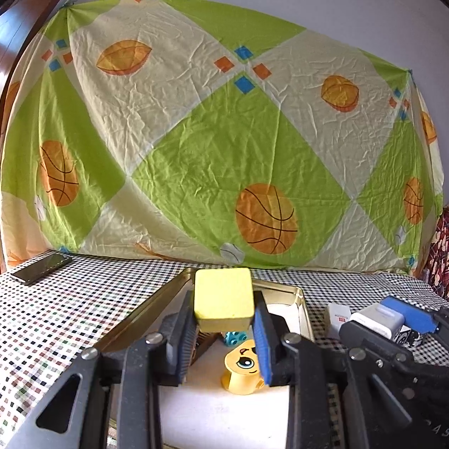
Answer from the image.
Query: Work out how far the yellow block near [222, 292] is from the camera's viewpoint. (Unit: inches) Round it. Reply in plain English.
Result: Roughly 4 in from the viewpoint.
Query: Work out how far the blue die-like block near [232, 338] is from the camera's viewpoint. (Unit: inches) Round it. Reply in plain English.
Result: Roughly 10 in from the viewpoint.
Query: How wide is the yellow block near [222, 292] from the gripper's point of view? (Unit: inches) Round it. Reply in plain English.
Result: Just about 1 in.
